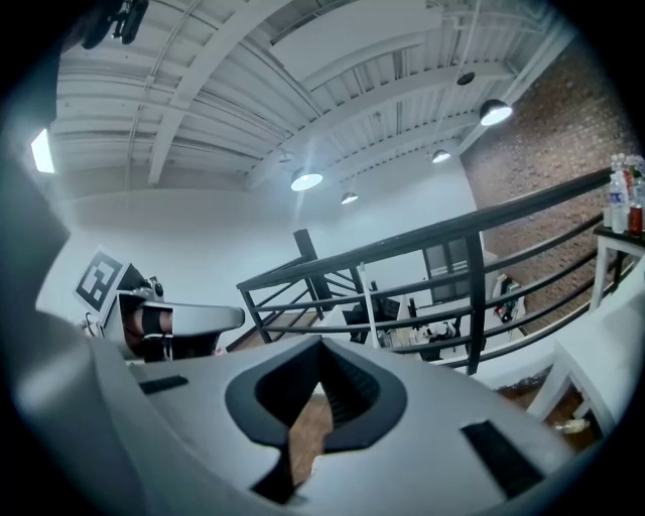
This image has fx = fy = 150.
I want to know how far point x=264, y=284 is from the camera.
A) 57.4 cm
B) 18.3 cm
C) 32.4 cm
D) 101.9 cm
D
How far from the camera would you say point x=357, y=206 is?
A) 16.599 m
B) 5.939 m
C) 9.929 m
B
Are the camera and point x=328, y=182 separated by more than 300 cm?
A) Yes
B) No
A
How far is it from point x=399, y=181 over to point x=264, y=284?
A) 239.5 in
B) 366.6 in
A
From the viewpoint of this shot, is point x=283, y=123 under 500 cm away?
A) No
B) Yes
B
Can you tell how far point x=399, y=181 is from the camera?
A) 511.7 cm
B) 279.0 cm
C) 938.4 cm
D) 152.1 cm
A
